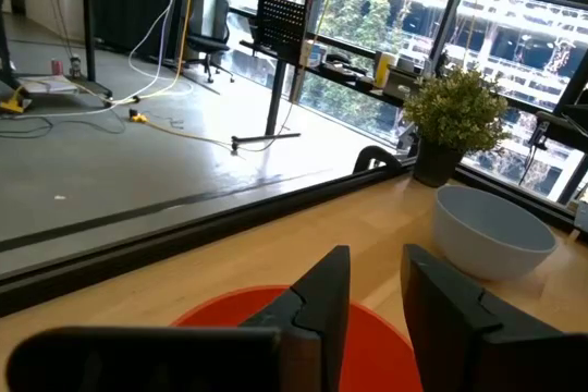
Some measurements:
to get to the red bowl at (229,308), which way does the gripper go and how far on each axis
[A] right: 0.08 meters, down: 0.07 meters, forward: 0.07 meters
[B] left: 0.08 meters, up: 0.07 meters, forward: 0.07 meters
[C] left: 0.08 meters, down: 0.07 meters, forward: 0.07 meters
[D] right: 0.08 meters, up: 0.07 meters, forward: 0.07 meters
C
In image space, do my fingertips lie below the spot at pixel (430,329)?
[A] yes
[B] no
B
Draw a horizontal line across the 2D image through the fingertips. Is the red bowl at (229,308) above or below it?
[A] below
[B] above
A
